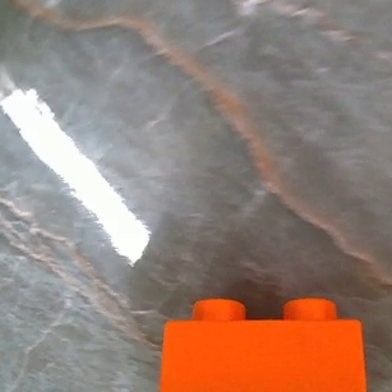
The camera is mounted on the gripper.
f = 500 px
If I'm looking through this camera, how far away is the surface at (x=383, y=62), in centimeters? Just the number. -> 8.3
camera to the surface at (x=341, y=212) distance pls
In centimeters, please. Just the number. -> 8.9
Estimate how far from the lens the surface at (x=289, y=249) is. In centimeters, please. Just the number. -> 9.2
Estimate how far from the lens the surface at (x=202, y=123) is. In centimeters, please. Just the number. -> 9.0
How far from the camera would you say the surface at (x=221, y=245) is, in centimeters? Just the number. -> 9.4
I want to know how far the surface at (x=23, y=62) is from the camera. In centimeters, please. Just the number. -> 9.3
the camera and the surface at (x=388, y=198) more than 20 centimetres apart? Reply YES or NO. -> NO
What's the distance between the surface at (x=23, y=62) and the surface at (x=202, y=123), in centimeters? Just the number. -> 3.2
